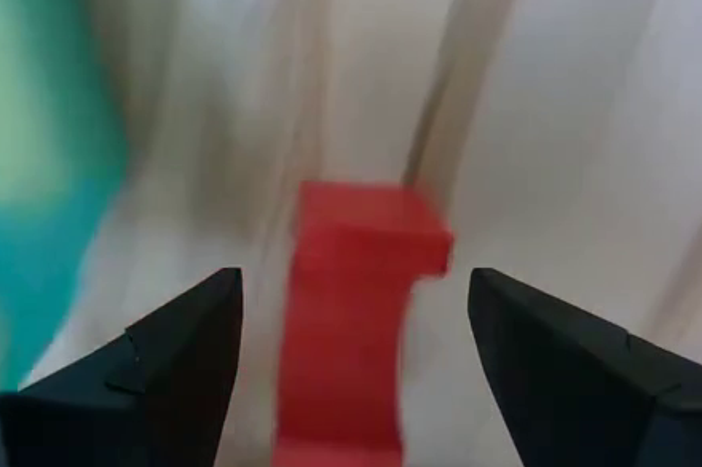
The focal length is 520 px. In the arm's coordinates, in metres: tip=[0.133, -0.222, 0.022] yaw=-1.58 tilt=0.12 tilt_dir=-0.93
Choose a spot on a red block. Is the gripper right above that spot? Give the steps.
Red block: pixel (350, 329)
Going straight down, the gripper lands at: (350, 293)
Gap right in the image: about -0.001 m
Gap up in the image: about -0.006 m
Image right, in the arm's axes = (cos(yaw), sin(yaw)) = (cos(-1.58), sin(-1.58)) = (-0.009, -1.000)
Image up, in the arm's axes = (-sin(yaw), cos(yaw)) = (1.000, -0.009)
Move = gap right * image right + gap up * image up = -0.001 * (-0.009, -1.000) + (-0.006) * (1.000, -0.009) = (-0.006, 0.001) m
New position = tip + move = (0.133, -0.222) + (-0.006, 0.001) = (0.127, -0.221) m
Length of the move = sqrt((-0.006)^2 + 0.001^2) = 0.006 m
Lined up (within 0.02 m)? 0.006 < 0.02, so yes
